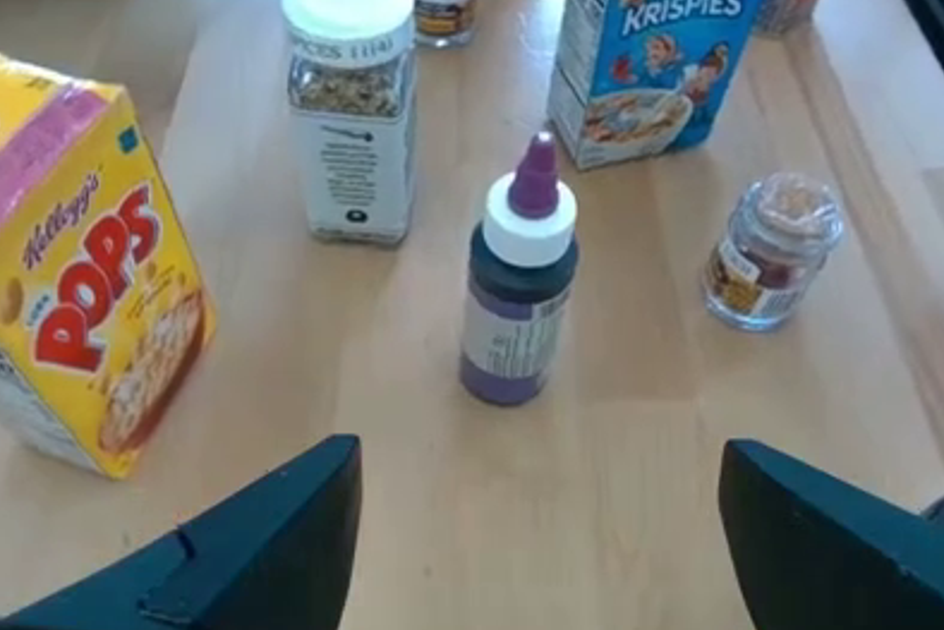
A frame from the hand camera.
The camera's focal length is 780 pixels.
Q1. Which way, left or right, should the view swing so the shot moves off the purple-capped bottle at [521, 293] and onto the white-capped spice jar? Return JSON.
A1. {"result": "left"}

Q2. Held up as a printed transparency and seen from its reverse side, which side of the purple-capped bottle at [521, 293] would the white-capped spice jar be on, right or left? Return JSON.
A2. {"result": "right"}

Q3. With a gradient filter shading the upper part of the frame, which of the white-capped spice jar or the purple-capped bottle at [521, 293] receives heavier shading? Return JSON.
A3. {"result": "the white-capped spice jar"}

